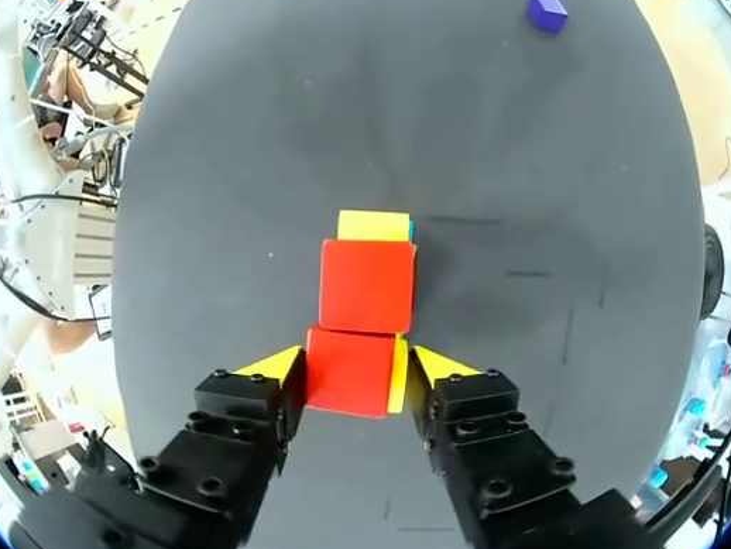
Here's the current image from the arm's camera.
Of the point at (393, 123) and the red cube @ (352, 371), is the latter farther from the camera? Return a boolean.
false

